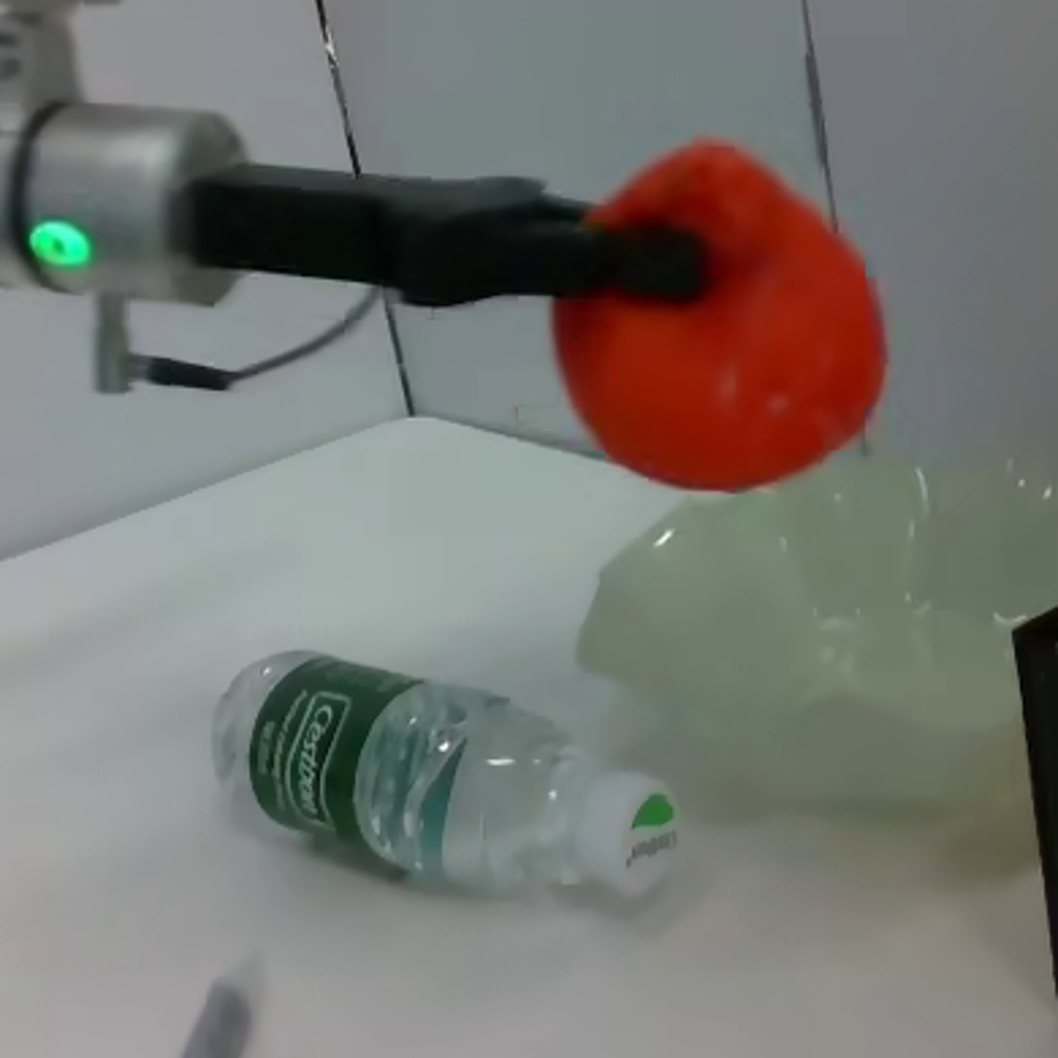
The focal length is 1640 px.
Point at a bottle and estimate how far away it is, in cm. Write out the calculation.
Location: (462, 788)
Endpoints: (423, 876), (466, 691)
Size in pixels = √((466 - 423)² + (876 - 691)²) = 190 px
Real size ≈ 5.9 cm
Depth = focal length × real size / size in pixels = 1640 × 5.9 / 190 = 50.9 cm
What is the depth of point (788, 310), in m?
0.441
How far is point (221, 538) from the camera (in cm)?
91.0
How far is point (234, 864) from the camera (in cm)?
57.5
